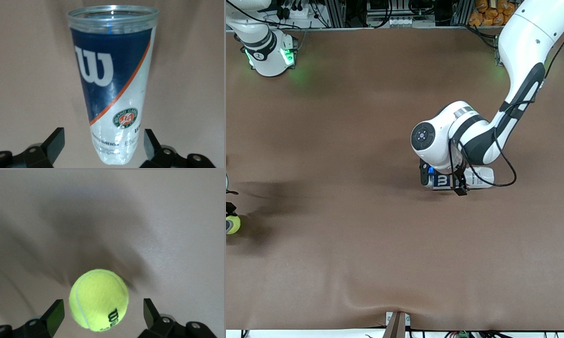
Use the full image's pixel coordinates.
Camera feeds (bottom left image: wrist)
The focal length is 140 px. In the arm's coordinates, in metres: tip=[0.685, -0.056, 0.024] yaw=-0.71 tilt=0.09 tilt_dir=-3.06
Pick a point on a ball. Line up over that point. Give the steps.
Ball: at (98, 300)
Going straight down, the gripper lands at: (103, 303)
Offset right in the image ≈ 0.001 m
Offset up in the image ≈ 0.027 m
Image right, in the arm's axes = (cos(yaw), sin(yaw)) = (cos(-0.71), sin(-0.71)) = (0.758, -0.652)
Image up, in the arm's axes = (-sin(yaw), cos(yaw)) = (0.652, 0.758)
Move = offset right · image right + offset up · image up = 0.001 · (0.758, -0.652) + 0.027 · (0.652, 0.758) = (0.018, 0.020) m
Goal = tip + move = (0.685, -0.056) + (0.018, 0.020) = (0.703, -0.036) m
Length of the move = √(0.018² + 0.020²) = 0.027 m
Lined up before the move (within 0.02 m)? 0.027 ≥ 0.02, so no
